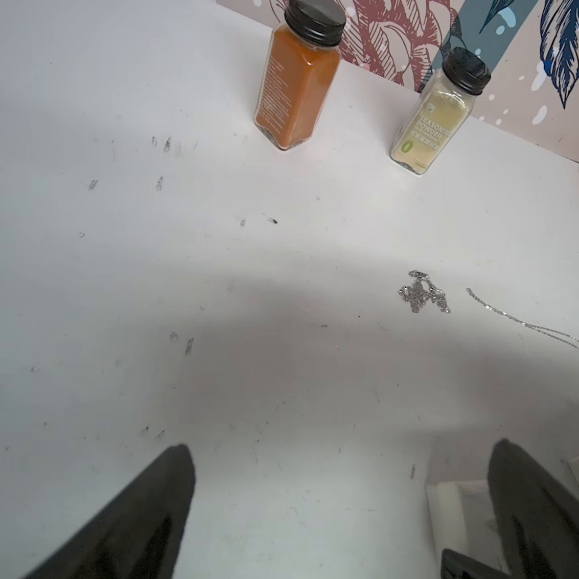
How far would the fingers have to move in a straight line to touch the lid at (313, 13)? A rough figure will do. about 25 centimeters
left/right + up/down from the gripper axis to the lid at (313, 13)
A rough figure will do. left by 2 centimeters, up by 13 centimeters
